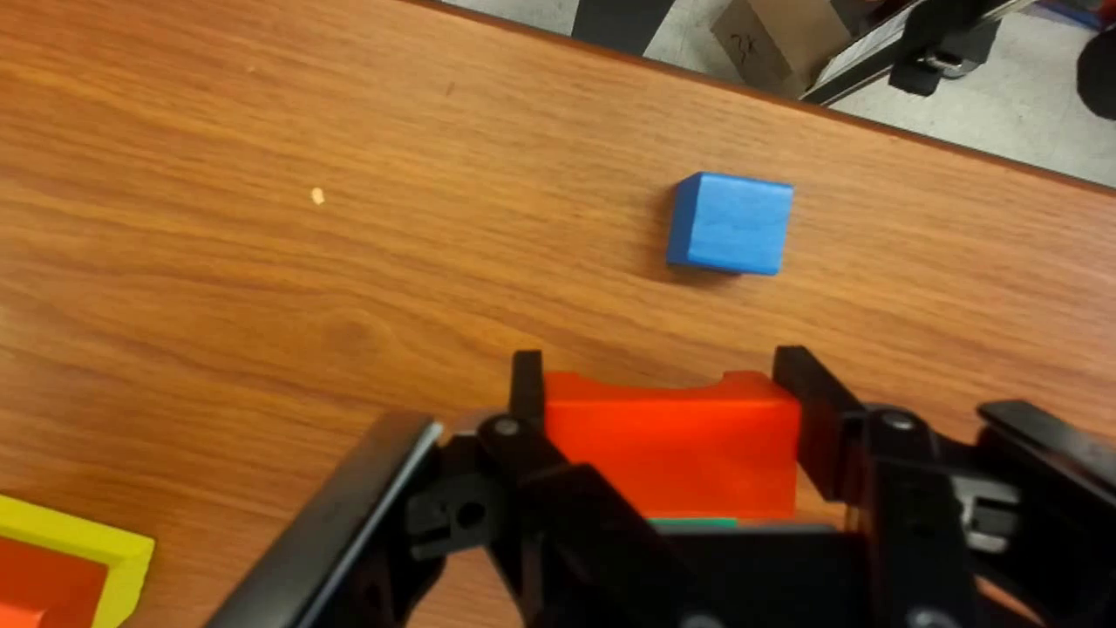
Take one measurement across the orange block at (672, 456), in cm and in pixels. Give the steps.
True size ≈ 3.0 cm
Opposite edges: (672, 389), (672, 518)
Size in the image = 518 - 389 = 129 px
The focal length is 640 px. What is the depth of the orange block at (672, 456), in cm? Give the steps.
Distance = focal length × true size / size in the image = 640 × 3.0 / 129 = 14.9 cm
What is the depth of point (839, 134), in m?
0.24
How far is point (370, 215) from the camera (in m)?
0.24
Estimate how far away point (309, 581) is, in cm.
8.3
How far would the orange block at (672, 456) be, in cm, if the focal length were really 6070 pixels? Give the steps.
Distance = focal length × true size / size in the image = 6070 × 3.0 / 129 = 141.2 cm
